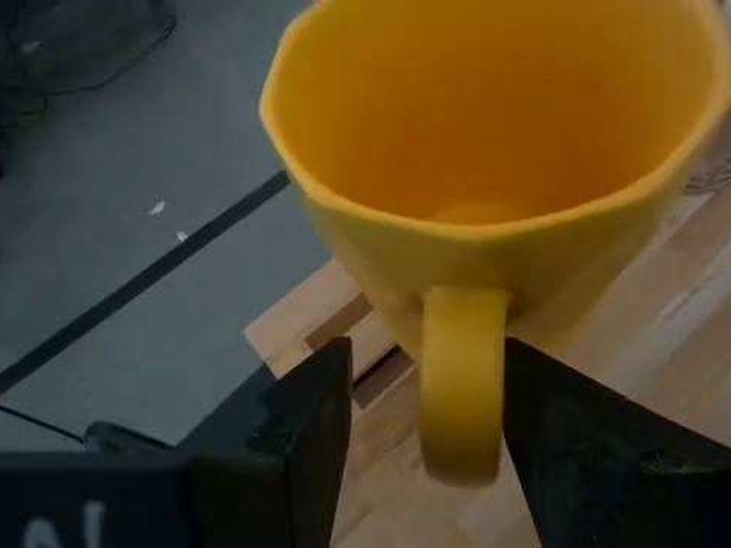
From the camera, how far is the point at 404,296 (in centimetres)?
9.7

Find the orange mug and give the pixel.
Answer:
(507,168)

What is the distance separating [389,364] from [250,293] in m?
1.305

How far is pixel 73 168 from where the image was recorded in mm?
1881

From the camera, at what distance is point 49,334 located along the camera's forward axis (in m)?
1.514

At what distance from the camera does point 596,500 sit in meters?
0.065

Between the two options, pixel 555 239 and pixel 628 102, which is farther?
pixel 628 102

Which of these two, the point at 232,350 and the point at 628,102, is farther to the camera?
the point at 232,350

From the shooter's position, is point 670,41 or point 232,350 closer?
point 670,41

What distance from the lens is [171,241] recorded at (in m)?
1.595

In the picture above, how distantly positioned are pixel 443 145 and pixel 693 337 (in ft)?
0.331

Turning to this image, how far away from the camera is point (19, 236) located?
69.12 inches

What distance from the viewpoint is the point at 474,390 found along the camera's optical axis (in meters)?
0.081

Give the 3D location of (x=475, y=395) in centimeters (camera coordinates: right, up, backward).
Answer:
(1.8, -2.0, -8.1)

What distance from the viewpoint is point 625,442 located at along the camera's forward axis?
0.061 meters

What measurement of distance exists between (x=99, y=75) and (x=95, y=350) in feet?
4.379

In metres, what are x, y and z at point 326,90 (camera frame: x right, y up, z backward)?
(-0.009, 0.042, -0.115)

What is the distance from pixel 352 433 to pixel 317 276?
63mm
